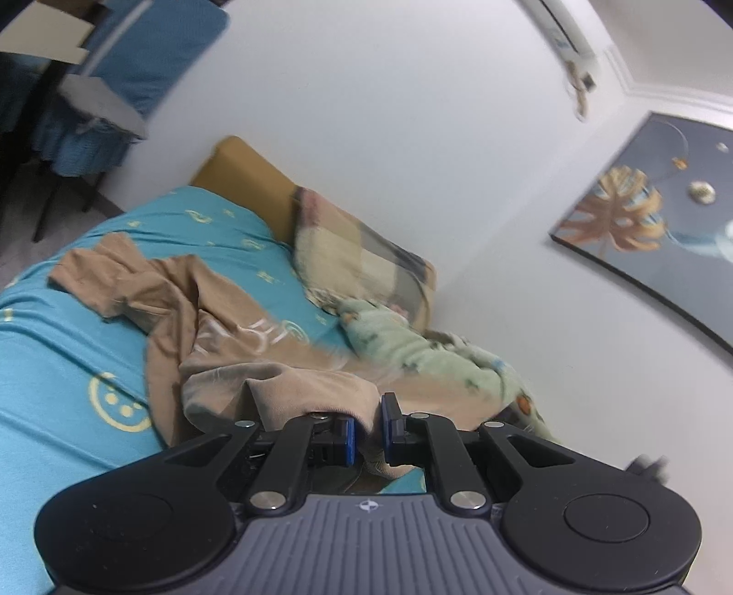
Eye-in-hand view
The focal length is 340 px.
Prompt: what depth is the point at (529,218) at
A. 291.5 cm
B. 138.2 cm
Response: B. 138.2 cm

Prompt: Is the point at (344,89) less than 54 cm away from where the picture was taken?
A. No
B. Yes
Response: A. No

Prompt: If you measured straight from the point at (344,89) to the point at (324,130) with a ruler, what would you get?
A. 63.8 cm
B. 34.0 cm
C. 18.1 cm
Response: C. 18.1 cm

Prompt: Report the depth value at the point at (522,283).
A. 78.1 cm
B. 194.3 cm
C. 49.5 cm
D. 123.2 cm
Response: D. 123.2 cm

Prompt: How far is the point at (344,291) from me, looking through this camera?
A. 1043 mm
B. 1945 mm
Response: A. 1043 mm

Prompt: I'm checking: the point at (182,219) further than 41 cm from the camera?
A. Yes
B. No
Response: A. Yes

